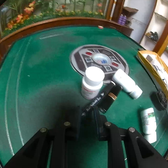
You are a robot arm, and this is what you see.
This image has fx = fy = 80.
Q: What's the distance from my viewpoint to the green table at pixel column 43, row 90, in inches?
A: 5.6 inches.
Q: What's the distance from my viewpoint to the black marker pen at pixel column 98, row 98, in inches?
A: 5.4 inches.
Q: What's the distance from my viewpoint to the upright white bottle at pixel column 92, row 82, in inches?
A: 4.2 inches.
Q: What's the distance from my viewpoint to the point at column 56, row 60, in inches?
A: 7.6 inches.
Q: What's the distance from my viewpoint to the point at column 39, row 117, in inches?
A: 4.4 inches.
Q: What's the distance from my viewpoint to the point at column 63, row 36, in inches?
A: 11.6 inches.
